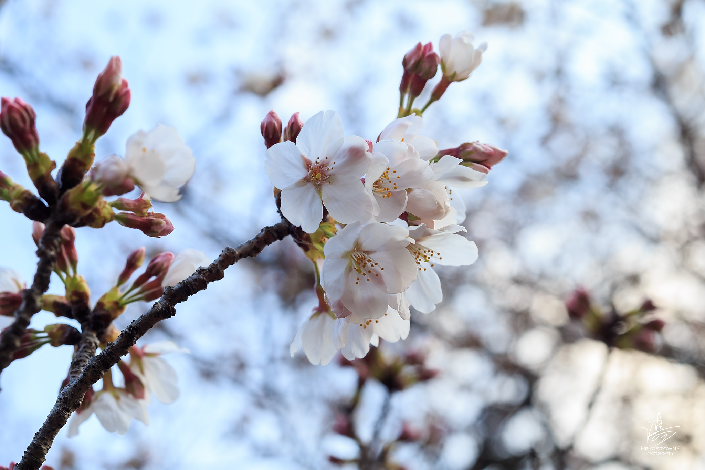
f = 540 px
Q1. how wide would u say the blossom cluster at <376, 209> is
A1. I'd put it at 6.1 cm.

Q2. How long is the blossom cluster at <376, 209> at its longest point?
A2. Best guess, 9.4 cm.

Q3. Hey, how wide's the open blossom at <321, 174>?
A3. Probably around 3.1 cm.

